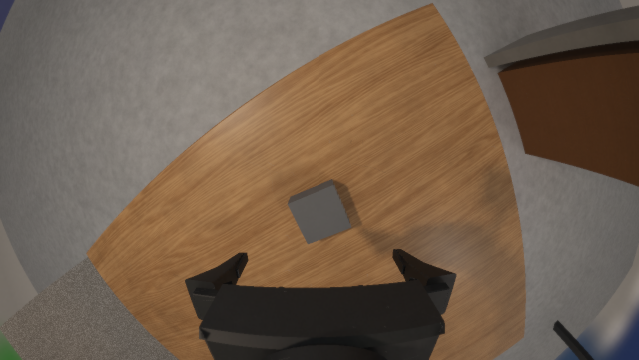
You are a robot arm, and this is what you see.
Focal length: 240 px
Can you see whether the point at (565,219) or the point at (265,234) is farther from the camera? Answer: The point at (565,219)
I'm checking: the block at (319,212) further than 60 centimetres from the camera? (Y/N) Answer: N
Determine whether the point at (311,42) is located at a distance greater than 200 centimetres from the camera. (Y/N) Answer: N
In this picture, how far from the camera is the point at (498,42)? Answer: 86.4 centimetres
